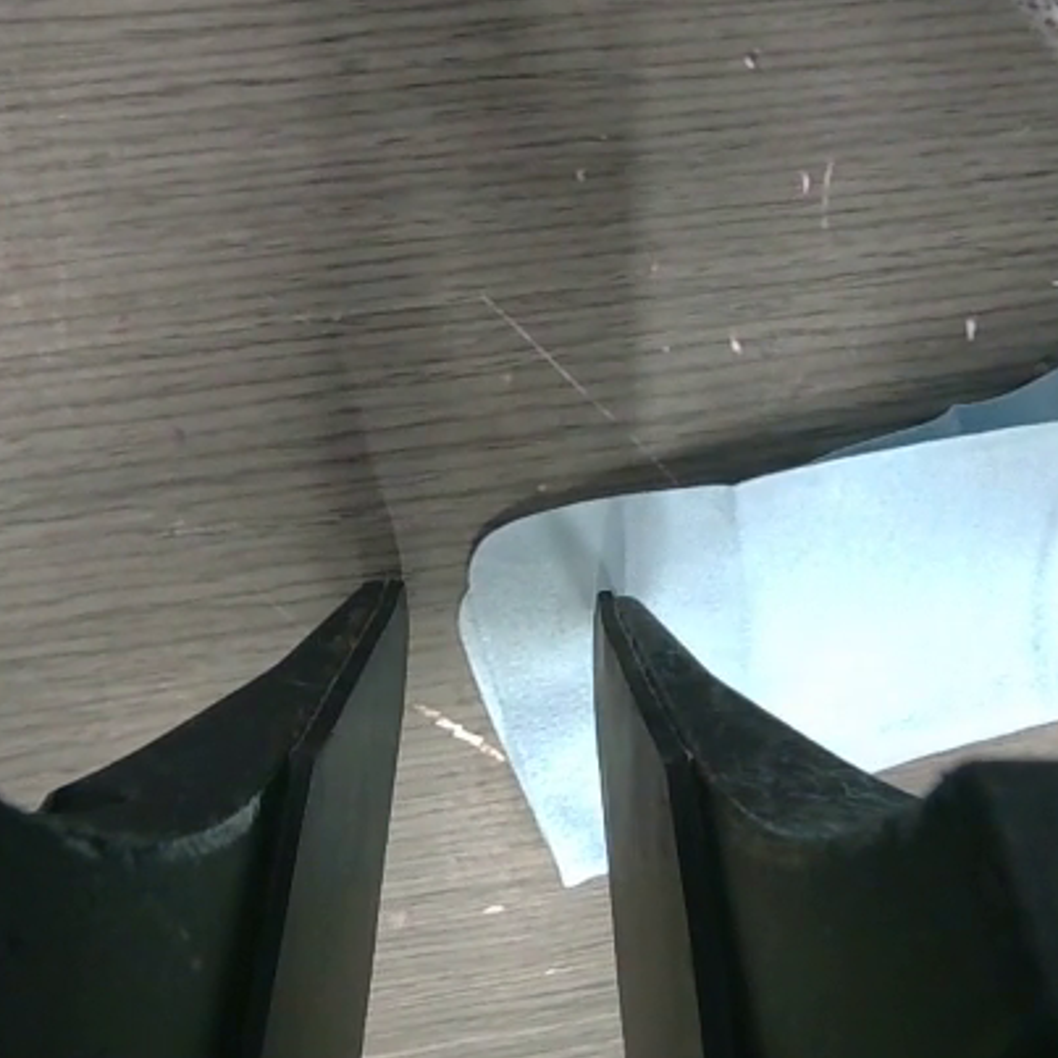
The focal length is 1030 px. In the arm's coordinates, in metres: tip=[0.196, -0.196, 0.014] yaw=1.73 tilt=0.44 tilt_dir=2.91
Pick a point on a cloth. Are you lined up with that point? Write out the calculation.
Cloth: at (930, 571)
Spot straight below the gripper: (490, 595)
Offset right in the image ≈ 0.068 m
Offset up in the image ≈ 0.001 m
Image right, in the arm's axes = (cos(yaw), sin(yaw)) = (cos(1.73), sin(1.73)) = (-0.159, 0.987)
Image up, in the arm's axes = (-sin(yaw), cos(yaw)) = (-0.987, -0.159)
Move = offset right × image right + offset up × image up = 0.068 × (-0.159, 0.987) + 0.001 × (-0.987, -0.159) = (-0.012, 0.067) m
Target = tip + move = (0.196, -0.196) + (-0.012, 0.067) = (0.184, -0.129) m
Distance to move = √((-0.012)² + 0.067²) = 0.068 m
Lined up (within 0.02 m)? 0.068 ≥ 0.02, so no
